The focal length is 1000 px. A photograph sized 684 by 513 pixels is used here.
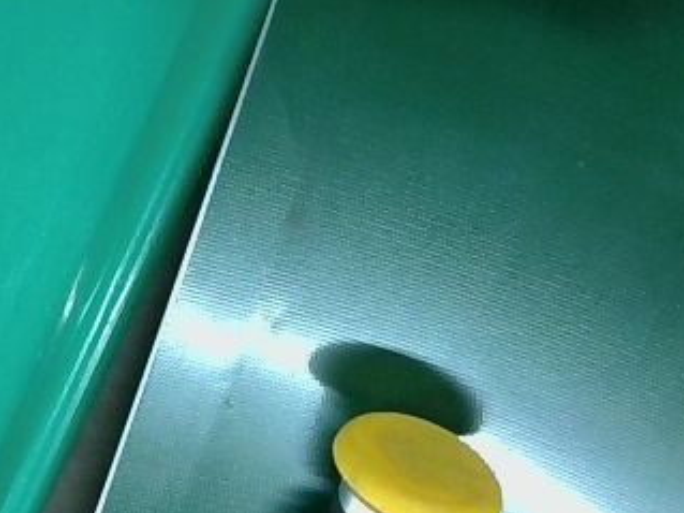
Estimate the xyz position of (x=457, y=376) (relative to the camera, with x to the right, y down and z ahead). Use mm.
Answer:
(26, 27, 231)

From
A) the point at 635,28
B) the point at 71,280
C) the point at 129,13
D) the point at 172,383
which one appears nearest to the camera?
the point at 635,28

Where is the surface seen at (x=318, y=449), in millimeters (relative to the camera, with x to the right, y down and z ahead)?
(-6, 45, 236)

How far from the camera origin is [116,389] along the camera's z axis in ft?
0.992

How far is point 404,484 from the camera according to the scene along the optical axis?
0.218 metres

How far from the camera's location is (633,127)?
214 mm

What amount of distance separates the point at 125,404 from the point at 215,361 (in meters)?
0.088

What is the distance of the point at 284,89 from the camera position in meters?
0.211

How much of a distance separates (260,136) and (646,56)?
0.273ft

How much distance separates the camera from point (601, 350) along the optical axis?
0.752 ft

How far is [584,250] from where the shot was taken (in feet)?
0.729

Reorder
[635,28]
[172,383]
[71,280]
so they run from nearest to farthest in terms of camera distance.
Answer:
[635,28], [172,383], [71,280]

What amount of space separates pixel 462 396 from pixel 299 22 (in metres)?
0.092

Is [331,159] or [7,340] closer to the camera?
[331,159]

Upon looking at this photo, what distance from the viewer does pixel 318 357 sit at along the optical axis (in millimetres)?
229

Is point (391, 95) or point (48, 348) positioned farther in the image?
point (48, 348)

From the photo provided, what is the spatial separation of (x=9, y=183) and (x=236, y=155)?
101 millimetres

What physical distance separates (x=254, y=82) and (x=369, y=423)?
8.1 centimetres

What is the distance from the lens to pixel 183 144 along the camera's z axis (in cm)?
25.8

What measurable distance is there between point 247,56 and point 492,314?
0.091 m

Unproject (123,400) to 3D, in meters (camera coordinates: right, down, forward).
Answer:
(-0.067, 0.044, 0.305)

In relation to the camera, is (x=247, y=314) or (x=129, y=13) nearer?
(x=247, y=314)

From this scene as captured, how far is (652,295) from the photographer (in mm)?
225
